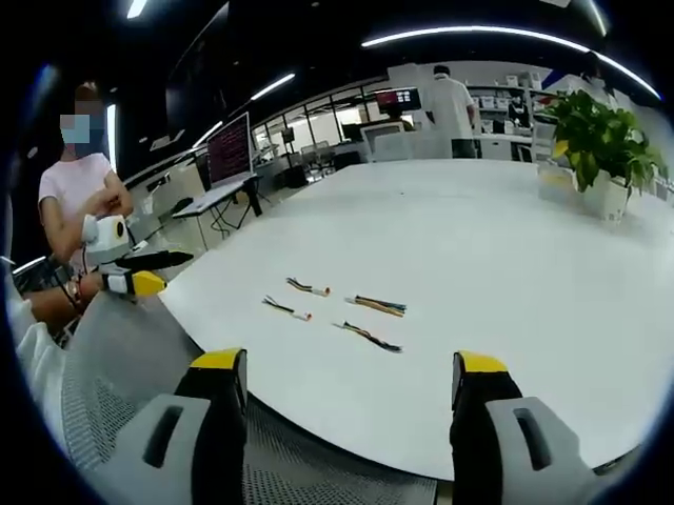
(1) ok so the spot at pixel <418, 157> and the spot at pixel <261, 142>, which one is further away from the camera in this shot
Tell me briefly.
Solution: Farther: the spot at pixel <261, 142>
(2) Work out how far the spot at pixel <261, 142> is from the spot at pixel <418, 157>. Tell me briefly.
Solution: Close to 531.1 cm.
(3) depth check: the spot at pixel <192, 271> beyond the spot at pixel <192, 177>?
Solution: No.
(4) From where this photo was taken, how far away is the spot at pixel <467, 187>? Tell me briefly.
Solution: Depth: 56.1 cm.
